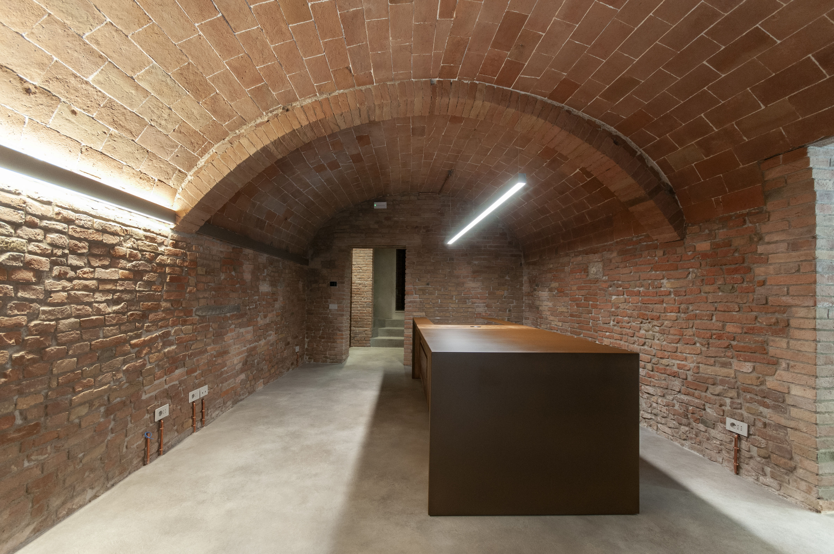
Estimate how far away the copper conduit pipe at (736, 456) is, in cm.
245.7
